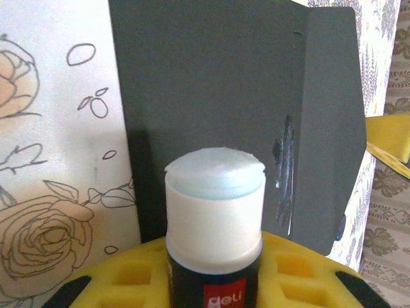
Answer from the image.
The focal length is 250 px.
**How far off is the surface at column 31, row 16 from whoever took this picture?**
54 mm

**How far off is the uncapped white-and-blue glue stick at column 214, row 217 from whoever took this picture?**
52 mm

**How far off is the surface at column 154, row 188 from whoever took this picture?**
87 mm

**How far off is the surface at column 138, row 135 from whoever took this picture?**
79 mm

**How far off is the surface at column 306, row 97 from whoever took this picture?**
168 mm

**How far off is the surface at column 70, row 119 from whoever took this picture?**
63 mm

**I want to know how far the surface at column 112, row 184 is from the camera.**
75 mm

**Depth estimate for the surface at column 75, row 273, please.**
70 mm

